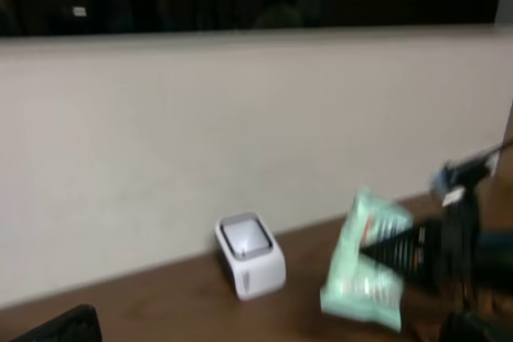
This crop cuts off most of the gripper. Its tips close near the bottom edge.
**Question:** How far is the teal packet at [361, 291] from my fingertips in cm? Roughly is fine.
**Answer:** 28

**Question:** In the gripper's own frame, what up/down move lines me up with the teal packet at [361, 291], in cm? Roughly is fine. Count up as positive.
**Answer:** -16

